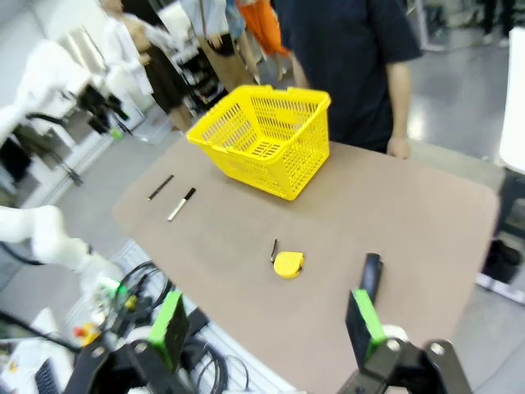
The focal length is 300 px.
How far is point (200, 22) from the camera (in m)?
1.855
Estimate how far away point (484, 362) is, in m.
0.938
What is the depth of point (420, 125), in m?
2.013
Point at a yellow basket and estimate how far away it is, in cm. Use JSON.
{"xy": [265, 135], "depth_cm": 97.2}
